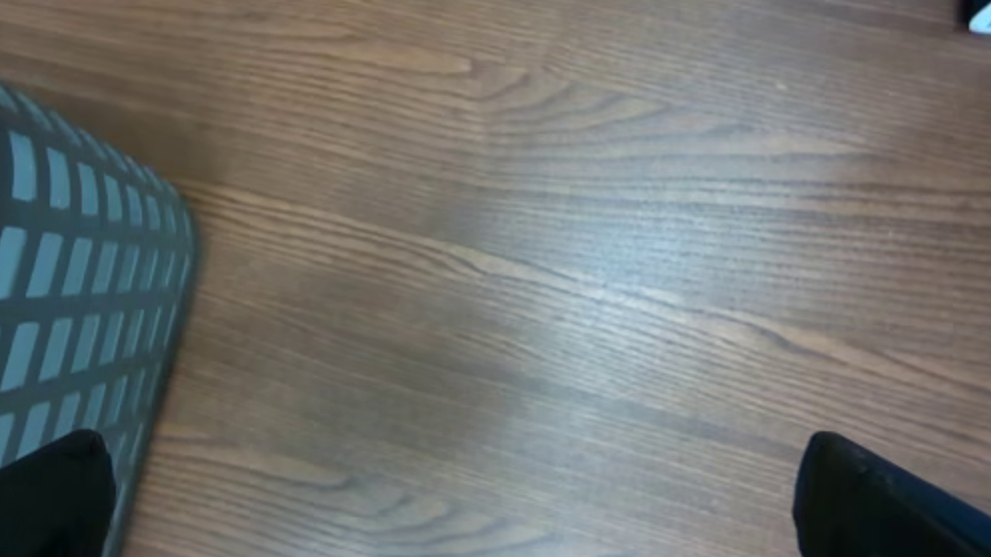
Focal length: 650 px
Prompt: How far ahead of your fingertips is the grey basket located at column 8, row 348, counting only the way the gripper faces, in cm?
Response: 12 centimetres.

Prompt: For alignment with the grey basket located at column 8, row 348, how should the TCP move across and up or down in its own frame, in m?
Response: 0.16 metres to the left, 0.07 metres down.

